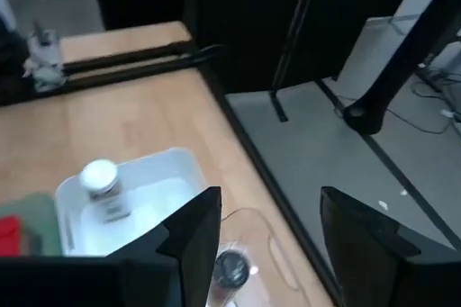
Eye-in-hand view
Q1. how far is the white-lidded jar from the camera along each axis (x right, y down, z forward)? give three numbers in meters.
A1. (-0.190, 0.046, 0.386)

